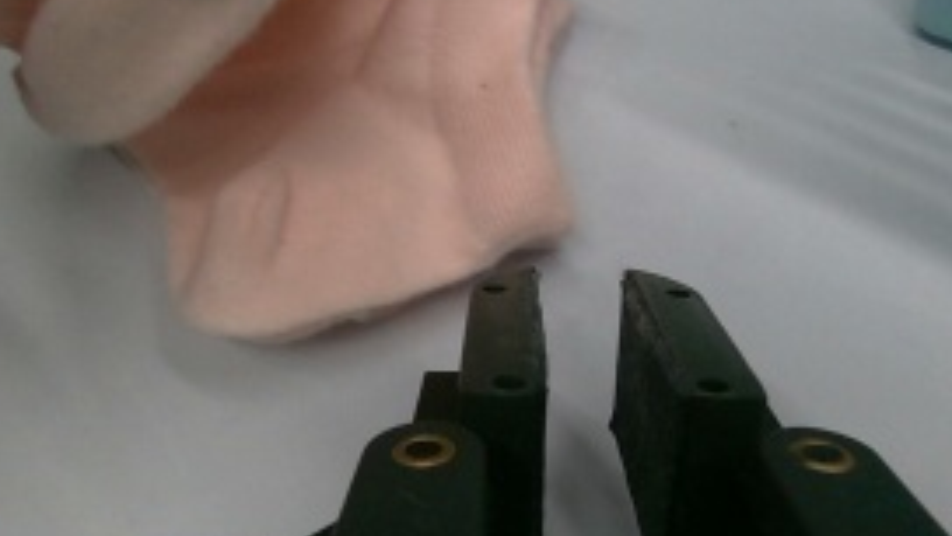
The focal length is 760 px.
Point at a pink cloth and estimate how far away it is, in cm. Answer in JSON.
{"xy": [309, 82], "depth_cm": 15.3}
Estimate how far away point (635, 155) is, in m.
0.15
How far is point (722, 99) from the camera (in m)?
0.15
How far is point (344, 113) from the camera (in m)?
0.15
